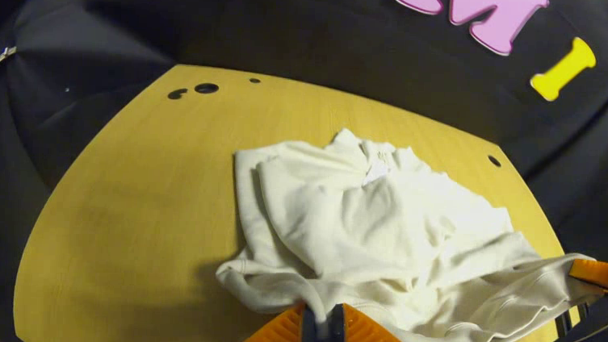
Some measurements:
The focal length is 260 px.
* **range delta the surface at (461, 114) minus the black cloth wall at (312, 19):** 19.0 cm
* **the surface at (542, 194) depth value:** 66.4 cm
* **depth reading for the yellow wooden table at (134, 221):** 27.1 cm
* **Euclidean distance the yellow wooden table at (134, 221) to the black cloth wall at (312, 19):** 48.5 cm
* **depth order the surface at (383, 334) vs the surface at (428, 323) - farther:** the surface at (428, 323)
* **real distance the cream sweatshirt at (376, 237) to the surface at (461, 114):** 55.8 cm
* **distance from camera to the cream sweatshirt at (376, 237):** 27.9 cm
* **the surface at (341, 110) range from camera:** 60.7 cm
